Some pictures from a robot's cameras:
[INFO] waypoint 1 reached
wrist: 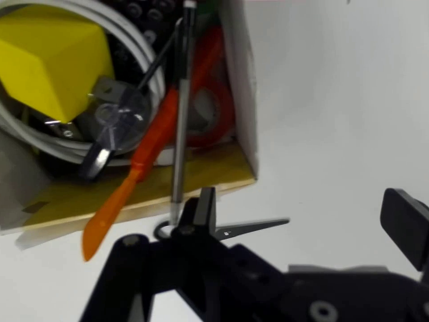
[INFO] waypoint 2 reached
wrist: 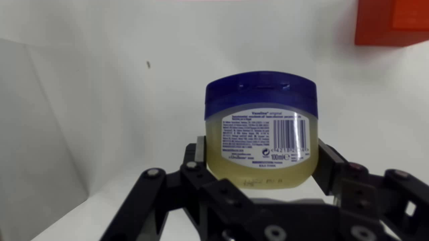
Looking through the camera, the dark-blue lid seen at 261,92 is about 131 millimetres away.
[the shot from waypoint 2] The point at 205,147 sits 148 millimetres from the camera.
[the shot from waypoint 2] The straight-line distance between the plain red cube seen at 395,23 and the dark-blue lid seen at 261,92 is 126 millimetres.
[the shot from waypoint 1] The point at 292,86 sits 289 millimetres from the camera.
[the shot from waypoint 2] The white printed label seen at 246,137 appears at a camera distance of 131 millimetres.
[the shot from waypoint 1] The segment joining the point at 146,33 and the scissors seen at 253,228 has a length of 227 millimetres.
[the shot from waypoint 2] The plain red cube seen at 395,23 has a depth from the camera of 168 millimetres.
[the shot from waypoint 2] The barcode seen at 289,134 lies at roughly 130 millimetres from the camera.
